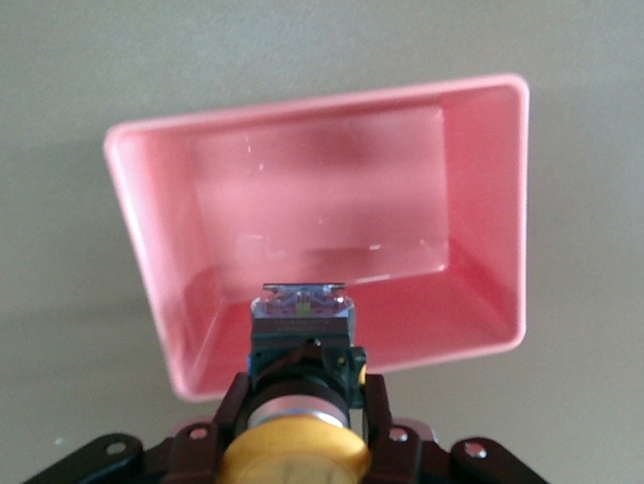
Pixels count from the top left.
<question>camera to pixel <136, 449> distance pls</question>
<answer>113 millimetres.</answer>
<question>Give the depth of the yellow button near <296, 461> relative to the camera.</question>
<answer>103 millimetres.</answer>
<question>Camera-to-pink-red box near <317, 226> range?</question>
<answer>235 millimetres.</answer>
